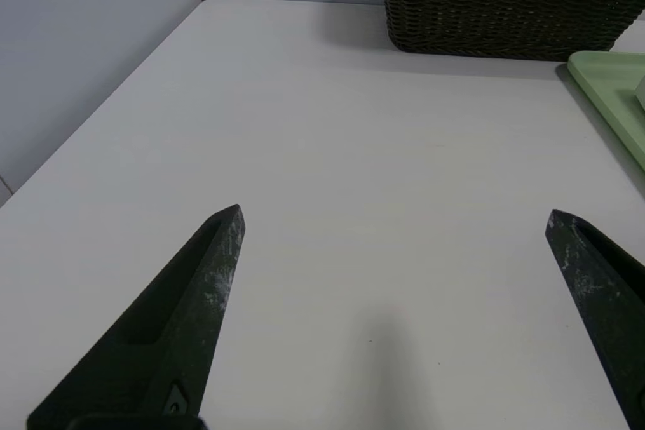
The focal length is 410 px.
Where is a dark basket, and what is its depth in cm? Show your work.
Location: (512, 29)
Edge pixels: (389, 30), (623, 30)
Span in the image = 623 − 389 = 234 px
True span ≈ 23.4 cm
Distance from the camera = focal length × true span / span in the image = 410 × 23.4 / 234 = 41.0 cm
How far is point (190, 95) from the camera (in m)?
0.353
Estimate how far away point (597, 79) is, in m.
0.402
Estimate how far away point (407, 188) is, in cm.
27.3
